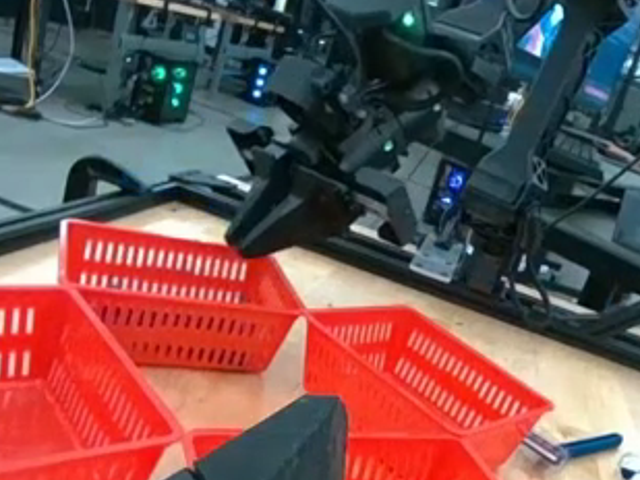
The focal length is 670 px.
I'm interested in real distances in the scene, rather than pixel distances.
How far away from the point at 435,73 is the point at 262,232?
18.0cm

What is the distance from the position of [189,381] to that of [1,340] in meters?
0.113

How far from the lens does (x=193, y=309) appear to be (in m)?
0.450

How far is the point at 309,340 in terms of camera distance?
0.474 meters

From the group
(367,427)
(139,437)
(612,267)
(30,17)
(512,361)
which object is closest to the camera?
(139,437)

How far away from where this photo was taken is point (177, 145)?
3.969m

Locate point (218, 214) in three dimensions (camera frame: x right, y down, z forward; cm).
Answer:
(-11.1, -2.8, 80.5)

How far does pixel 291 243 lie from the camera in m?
0.510

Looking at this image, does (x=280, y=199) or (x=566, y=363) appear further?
(x=566, y=363)

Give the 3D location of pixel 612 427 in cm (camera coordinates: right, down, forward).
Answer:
(26.2, 16.9, 56.0)

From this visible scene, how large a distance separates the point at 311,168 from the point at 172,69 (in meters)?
3.747

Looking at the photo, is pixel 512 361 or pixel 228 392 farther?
pixel 512 361

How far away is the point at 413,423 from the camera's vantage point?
0.386m

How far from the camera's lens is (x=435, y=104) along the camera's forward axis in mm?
532

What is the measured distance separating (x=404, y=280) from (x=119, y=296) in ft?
1.308

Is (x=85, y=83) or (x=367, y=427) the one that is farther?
(x=85, y=83)

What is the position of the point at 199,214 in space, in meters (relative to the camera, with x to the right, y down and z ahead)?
(-0.129, -0.027, 0.791)

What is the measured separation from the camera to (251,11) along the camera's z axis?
4221mm

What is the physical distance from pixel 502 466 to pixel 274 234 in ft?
0.770

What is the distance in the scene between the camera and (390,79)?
50.2cm

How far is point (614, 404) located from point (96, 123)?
12.230 feet

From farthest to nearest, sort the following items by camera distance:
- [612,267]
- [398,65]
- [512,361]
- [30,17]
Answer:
[30,17], [612,267], [512,361], [398,65]

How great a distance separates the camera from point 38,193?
2.764m
